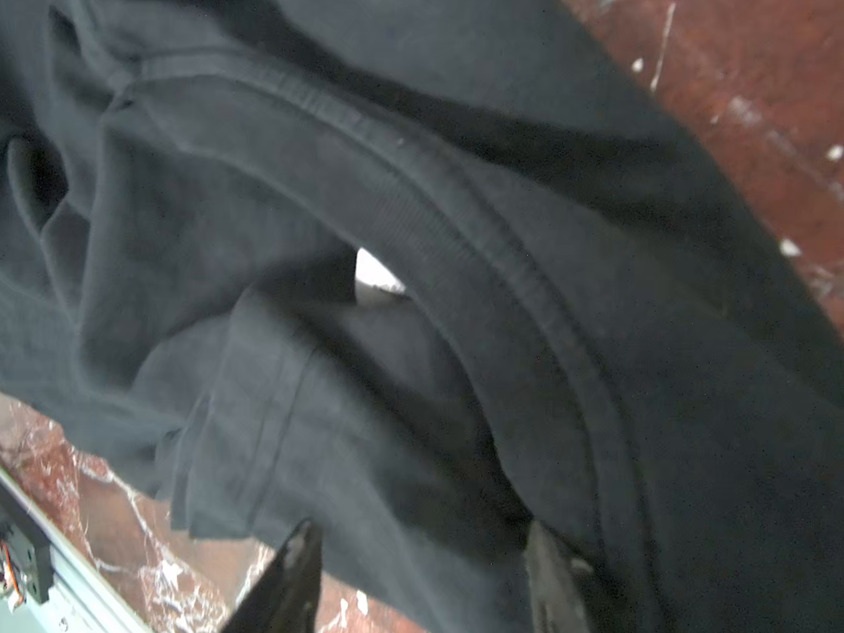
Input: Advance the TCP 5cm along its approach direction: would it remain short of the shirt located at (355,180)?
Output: No
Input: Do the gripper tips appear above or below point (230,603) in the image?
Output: Above
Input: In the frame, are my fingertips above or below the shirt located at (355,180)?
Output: Below
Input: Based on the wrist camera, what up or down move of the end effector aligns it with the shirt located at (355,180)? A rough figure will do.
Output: Up: 7cm
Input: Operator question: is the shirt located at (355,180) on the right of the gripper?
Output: No
